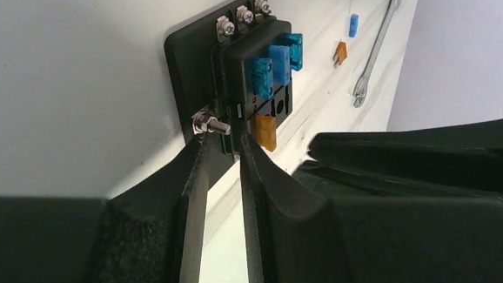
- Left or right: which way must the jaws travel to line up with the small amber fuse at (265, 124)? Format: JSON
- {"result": "right"}
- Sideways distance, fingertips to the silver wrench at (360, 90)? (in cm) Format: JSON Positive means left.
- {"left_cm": -16.3}
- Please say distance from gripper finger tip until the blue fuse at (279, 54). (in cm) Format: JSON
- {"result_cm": 4.7}
